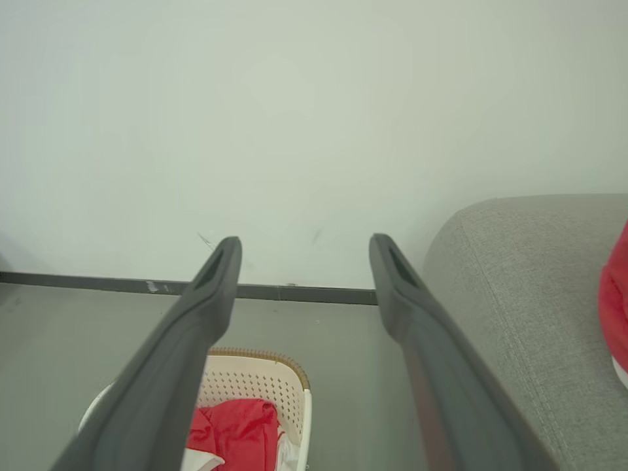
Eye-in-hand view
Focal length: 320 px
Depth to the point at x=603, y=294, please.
That's 25.1 cm.

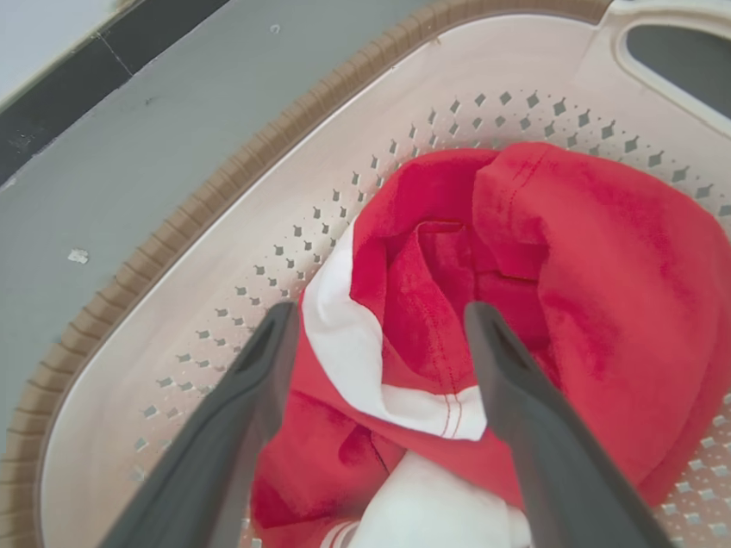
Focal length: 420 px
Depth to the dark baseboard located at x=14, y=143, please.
That's 37.0 cm.

